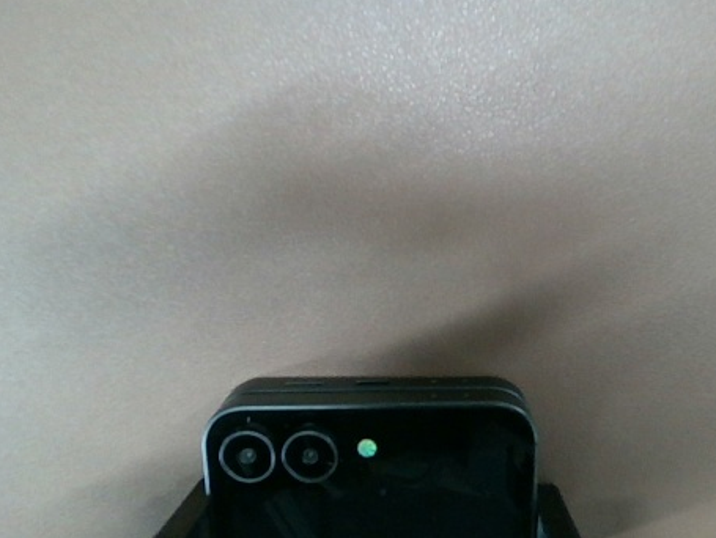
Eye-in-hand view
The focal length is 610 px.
Question: Now find how far the surface at (351, 183) is from the surface at (524, 210).
[A] 1.5 inches
[B] 0.5 inches
[C] 0.9 inches
Answer: A

Question: Can you tell if the surface at (685, 350) is closer to the camera than the surface at (178, 466)?
[A] No
[B] Yes
Answer: B

Question: Not the pixel distance, the real one: how far is the surface at (178, 466) from the surface at (324, 41)?
[A] 17.0 inches
[B] 8.4 inches
[C] 2.0 inches
[D] 4.1 inches
Answer: D

